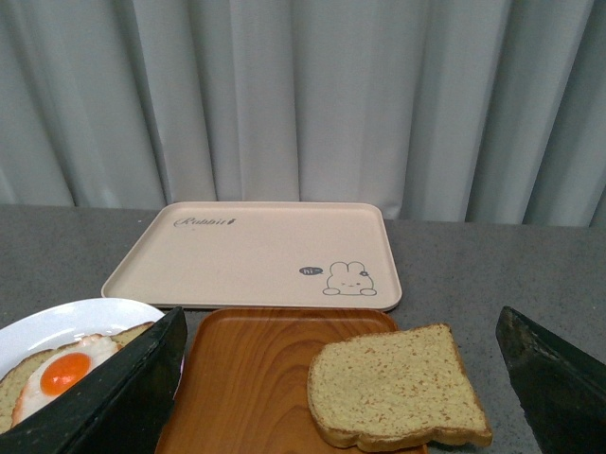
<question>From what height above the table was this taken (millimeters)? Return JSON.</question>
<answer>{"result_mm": 321}</answer>
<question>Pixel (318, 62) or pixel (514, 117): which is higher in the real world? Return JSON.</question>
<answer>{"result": "pixel (318, 62)"}</answer>
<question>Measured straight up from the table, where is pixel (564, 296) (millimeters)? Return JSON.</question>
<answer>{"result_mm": 0}</answer>
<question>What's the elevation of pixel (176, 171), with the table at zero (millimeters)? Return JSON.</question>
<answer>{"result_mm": 79}</answer>
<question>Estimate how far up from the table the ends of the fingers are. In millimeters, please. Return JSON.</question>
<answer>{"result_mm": 249}</answer>
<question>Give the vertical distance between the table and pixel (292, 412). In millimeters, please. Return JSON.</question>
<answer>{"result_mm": 0}</answer>
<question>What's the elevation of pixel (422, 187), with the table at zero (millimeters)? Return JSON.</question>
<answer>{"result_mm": 50}</answer>
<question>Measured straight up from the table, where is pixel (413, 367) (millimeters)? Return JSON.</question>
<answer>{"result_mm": 34}</answer>
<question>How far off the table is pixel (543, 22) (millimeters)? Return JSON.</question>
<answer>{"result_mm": 296}</answer>
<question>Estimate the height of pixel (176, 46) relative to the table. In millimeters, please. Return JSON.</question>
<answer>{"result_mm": 269}</answer>
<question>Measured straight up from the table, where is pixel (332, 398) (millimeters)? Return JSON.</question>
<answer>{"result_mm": 24}</answer>
